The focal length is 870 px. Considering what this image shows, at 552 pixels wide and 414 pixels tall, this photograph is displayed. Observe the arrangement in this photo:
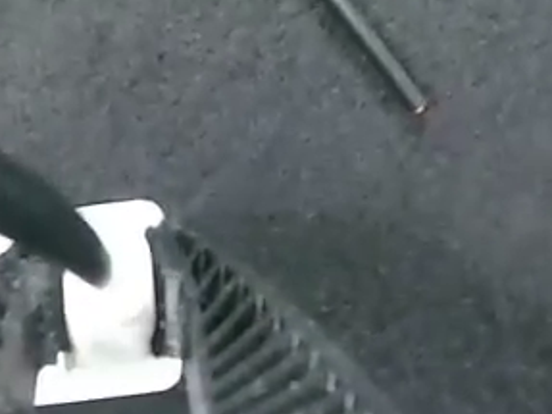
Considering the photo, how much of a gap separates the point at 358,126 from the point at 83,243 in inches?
2.53

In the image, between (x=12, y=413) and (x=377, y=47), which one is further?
(x=377, y=47)

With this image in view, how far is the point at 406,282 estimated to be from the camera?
152 mm

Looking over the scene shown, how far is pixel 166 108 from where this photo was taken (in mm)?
145

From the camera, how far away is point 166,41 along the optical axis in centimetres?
14.4

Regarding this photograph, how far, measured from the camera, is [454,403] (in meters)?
0.156

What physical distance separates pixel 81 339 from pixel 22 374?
19 millimetres

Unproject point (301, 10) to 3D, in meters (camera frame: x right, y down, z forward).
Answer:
(0.004, -0.033, 0.145)

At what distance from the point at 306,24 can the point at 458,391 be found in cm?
6.7

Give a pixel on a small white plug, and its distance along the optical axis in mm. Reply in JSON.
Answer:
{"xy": [108, 322], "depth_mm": 118}

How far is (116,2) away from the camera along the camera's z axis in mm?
142

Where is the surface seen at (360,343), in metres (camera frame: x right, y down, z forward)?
(0.014, 0.023, 0.153)

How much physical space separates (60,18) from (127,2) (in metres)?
0.012

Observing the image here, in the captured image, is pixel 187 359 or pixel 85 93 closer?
pixel 187 359

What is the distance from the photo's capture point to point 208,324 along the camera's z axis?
0.111 metres

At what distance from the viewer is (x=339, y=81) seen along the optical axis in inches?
5.79

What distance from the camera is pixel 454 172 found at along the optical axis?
15.1 cm
